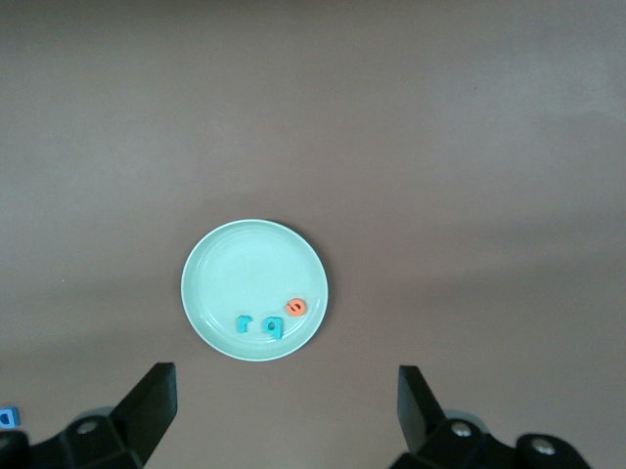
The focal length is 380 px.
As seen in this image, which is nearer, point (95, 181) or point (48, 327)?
point (95, 181)

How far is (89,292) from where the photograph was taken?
543 millimetres

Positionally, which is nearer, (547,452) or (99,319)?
(547,452)

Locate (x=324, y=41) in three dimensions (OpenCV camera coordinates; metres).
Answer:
(0.011, -0.247, 0.478)

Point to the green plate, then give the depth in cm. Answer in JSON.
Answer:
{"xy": [234, 274], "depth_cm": 52.7}

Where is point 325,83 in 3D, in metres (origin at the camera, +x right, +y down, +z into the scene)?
(0.013, -0.197, 0.486)

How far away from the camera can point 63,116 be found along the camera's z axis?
1.653ft

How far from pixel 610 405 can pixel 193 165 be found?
68.3cm

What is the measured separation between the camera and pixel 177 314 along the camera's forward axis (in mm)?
544

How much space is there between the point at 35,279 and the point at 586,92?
79.2cm

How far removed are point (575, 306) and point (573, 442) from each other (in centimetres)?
21.0

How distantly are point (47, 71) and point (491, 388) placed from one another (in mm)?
752

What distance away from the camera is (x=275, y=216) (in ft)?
1.69

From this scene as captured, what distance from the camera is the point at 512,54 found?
473 mm

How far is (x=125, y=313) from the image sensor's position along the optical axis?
1.792ft

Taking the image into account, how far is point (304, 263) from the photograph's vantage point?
20.43 inches

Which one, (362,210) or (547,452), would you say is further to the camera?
(362,210)

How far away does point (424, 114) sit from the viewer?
1.601 feet
